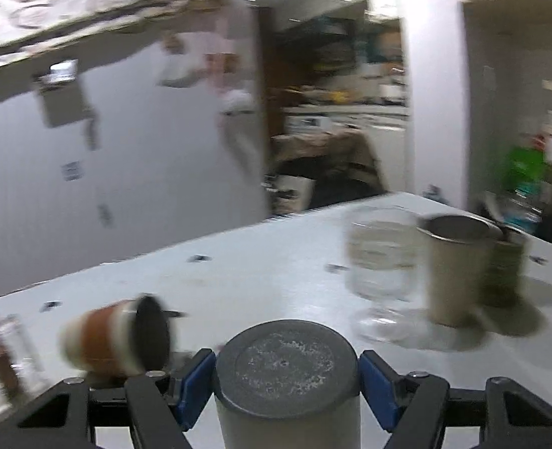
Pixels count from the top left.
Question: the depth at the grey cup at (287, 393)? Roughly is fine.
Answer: 11 cm or so.

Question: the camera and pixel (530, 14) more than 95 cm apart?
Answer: yes

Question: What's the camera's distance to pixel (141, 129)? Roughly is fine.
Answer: The depth is 114 cm.

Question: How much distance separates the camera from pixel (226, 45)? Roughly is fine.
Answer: Depth: 117 cm.

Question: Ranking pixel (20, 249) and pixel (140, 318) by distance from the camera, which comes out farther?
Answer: It's pixel (20, 249).

